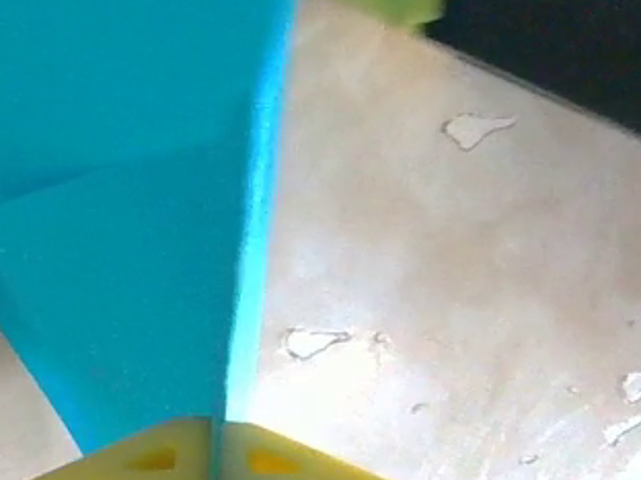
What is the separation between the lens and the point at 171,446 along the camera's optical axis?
84 millimetres

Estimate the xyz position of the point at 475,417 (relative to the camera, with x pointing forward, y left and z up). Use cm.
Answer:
(17.3, -3.1, -3.6)

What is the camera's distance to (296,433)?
154 millimetres

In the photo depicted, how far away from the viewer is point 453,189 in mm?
163

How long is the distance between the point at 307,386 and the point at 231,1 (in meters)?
0.07

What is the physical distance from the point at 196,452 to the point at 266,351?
0.07 meters

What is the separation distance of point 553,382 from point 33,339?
0.360ft

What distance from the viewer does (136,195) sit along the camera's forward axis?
126mm

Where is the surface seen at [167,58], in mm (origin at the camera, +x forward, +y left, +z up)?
(126, 24, 29)

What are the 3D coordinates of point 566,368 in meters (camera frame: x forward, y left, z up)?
(0.182, -0.051, -0.027)

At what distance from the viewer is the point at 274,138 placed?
5.63 inches

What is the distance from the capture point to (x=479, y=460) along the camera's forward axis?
175 mm

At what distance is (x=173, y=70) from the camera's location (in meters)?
0.13

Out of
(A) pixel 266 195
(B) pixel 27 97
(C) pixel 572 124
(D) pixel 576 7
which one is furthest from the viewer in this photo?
(C) pixel 572 124

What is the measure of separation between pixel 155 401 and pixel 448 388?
0.07 meters

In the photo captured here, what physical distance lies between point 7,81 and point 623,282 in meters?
0.14

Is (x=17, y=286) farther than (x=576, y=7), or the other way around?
(x=17, y=286)

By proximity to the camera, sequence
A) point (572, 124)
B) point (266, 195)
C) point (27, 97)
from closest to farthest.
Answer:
point (27, 97)
point (266, 195)
point (572, 124)

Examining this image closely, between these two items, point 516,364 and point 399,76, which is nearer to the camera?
point 399,76

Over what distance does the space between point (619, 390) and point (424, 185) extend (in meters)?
0.07

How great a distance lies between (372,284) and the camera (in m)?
0.16

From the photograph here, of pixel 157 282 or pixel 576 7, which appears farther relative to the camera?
pixel 157 282

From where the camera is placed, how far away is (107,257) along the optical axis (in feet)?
0.41
